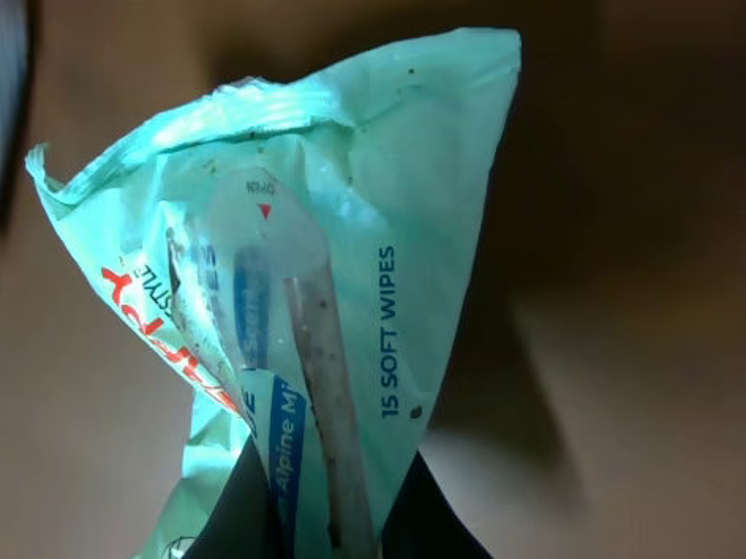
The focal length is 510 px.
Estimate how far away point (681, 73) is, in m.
0.09
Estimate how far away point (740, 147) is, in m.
0.09
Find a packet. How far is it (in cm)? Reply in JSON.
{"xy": [267, 223], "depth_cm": 7.7}
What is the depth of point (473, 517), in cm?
12.5
